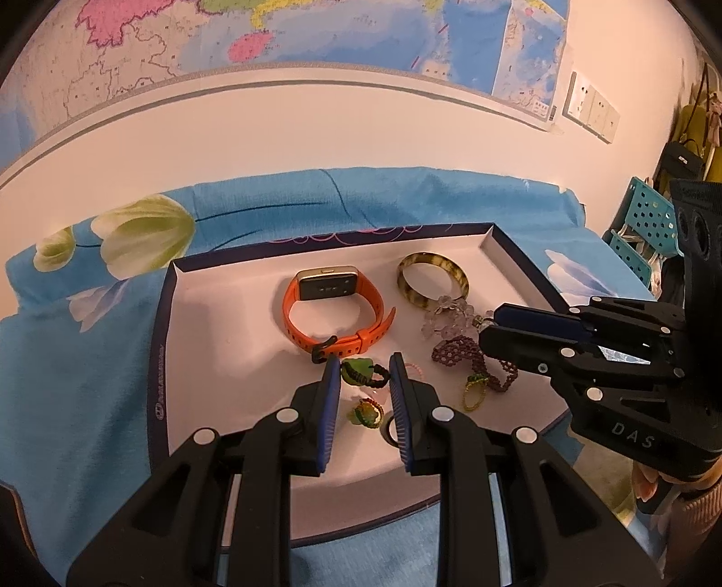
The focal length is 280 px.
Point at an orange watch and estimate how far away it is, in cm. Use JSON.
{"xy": [324, 282], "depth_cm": 18.9}
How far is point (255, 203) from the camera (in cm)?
24.3
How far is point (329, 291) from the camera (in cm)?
19.6
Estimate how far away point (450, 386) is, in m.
0.165
